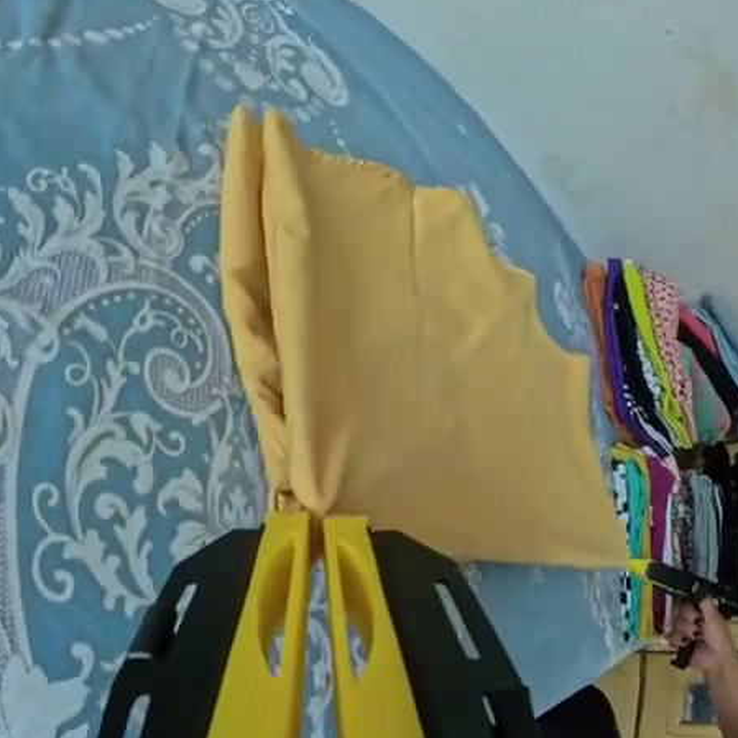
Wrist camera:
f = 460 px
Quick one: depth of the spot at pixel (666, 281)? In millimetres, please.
About 931 mm from the camera.
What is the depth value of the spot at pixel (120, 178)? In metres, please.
Its depth is about 0.241 m.
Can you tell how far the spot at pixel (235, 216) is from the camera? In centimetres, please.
It's 27.9 cm away.
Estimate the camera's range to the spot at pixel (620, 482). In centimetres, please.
Maybe 79.4 cm.
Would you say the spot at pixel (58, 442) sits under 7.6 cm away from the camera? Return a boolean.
False
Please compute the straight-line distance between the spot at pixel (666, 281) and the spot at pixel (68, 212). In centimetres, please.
Estimated: 107.9 cm.
